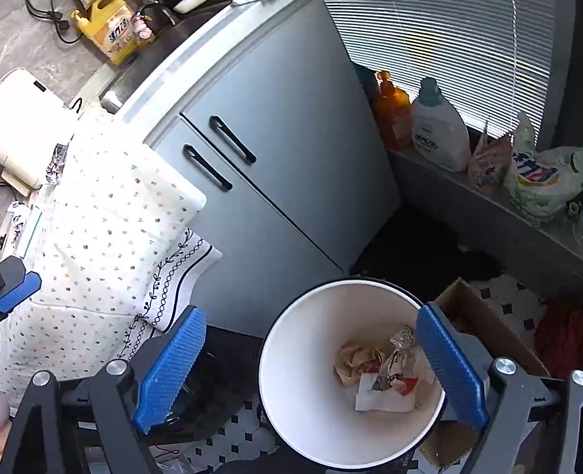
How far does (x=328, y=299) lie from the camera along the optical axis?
395 mm

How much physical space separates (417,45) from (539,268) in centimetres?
67.1

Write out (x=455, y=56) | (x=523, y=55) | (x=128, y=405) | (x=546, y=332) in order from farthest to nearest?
(x=546, y=332), (x=455, y=56), (x=523, y=55), (x=128, y=405)

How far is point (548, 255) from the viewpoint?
540 mm

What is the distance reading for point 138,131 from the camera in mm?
358

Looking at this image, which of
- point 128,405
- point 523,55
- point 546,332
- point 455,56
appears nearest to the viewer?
point 128,405

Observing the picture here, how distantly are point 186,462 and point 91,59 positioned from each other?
1.616 m

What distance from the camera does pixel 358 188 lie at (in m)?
0.792

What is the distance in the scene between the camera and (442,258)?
3.053 ft

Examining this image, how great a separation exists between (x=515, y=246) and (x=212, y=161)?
77.8 centimetres

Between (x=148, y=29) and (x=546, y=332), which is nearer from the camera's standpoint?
(x=148, y=29)

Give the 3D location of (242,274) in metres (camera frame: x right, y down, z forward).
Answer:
(-0.112, 0.087, 0.682)

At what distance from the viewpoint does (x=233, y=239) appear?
602 mm

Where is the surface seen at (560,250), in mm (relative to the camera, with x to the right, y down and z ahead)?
(626, 42, 488)

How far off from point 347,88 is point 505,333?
605 millimetres

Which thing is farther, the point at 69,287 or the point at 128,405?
the point at 69,287

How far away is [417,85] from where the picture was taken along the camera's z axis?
62.4cm

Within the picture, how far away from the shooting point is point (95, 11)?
49.8 cm

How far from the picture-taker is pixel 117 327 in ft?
1.486

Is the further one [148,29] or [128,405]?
[148,29]

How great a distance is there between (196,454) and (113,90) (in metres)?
1.430

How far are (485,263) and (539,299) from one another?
243 millimetres

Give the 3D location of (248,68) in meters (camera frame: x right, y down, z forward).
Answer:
(-0.072, -0.265, 0.417)
